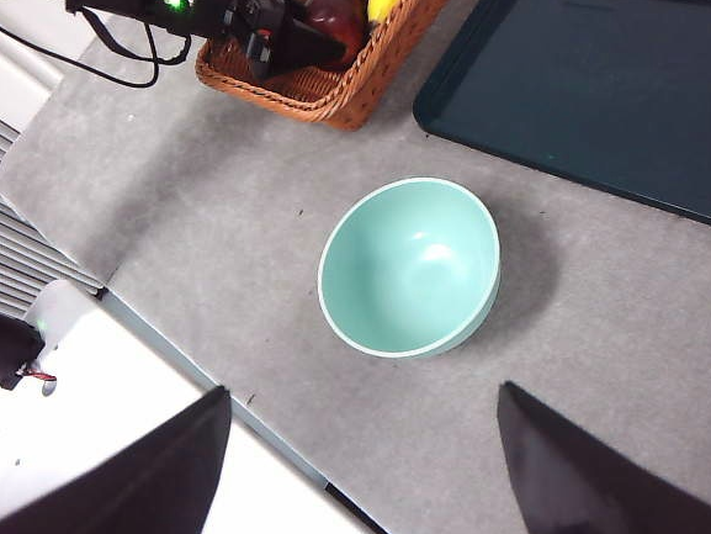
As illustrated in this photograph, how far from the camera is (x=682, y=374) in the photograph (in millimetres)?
300

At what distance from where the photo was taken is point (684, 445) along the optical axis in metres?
0.287

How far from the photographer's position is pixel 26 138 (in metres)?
0.732

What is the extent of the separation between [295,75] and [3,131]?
1128mm

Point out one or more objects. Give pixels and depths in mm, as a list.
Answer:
- teal bowl (410, 269): 390 mm
- dark tray (599, 78): 390 mm

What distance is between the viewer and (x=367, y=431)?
0.368m

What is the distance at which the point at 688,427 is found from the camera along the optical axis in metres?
0.289

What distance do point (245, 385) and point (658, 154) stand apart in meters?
0.327

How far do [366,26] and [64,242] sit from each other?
0.389 metres

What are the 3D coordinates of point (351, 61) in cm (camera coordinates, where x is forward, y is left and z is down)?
(48.2, 0.3, -17.8)

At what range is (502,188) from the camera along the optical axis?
1.294ft

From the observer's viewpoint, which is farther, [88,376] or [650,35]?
[88,376]

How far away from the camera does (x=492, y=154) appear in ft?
1.342

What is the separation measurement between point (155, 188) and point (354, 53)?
246 millimetres

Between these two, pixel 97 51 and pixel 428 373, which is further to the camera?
pixel 97 51

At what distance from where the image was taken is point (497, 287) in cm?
31.8

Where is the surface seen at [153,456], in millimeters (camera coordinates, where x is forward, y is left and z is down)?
(90, 33, 31)

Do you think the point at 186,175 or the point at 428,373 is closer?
the point at 428,373
